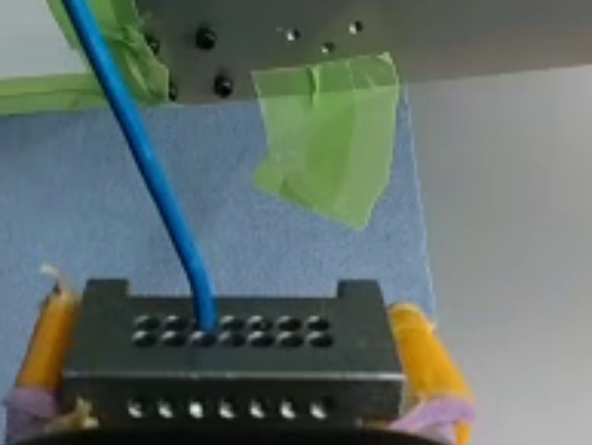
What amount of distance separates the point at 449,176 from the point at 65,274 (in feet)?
0.933

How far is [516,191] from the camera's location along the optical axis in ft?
2.237

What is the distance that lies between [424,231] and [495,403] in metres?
0.189

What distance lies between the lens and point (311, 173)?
46.1 cm

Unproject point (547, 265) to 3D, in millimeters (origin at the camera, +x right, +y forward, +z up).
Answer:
(186, 708, -32)

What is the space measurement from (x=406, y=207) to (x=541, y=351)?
192 millimetres

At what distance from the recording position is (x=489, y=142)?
0.664 metres

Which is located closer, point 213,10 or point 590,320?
point 213,10

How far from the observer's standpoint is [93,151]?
0.607 metres

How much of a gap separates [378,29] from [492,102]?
236 millimetres

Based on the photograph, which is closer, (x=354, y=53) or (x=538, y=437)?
(x=354, y=53)

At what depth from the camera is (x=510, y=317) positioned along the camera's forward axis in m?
0.724

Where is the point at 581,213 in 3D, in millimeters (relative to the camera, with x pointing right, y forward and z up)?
(206, 690, 7)

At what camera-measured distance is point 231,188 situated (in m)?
0.624

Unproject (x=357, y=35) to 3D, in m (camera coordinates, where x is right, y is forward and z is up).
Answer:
(0.029, 0.440, 0.089)

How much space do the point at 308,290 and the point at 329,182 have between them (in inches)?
8.78

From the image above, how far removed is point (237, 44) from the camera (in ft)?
1.477

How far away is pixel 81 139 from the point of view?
0.603 meters

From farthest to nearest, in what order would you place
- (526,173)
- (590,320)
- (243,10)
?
(590,320) → (526,173) → (243,10)

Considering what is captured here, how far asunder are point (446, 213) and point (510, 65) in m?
0.255

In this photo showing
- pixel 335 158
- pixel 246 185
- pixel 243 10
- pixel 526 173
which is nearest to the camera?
pixel 243 10

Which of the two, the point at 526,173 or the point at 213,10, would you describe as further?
the point at 526,173

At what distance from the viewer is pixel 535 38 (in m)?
0.433
